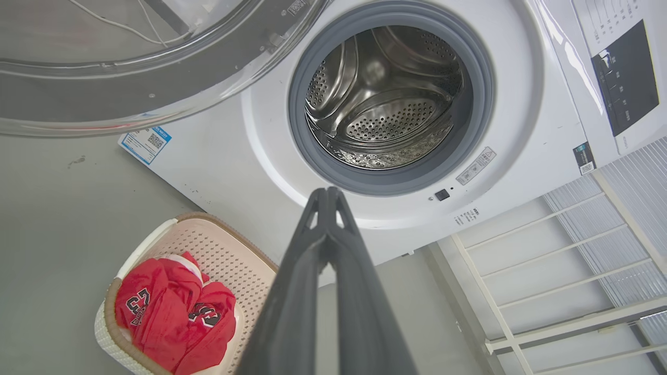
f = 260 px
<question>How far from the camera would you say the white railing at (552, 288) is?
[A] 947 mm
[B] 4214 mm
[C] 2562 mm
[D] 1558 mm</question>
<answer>[D] 1558 mm</answer>
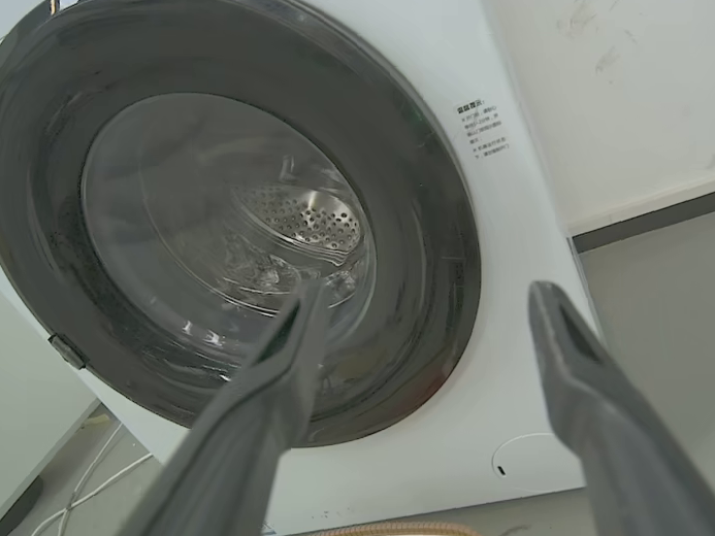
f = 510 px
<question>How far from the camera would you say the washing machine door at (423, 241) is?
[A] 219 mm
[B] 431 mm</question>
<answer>[B] 431 mm</answer>
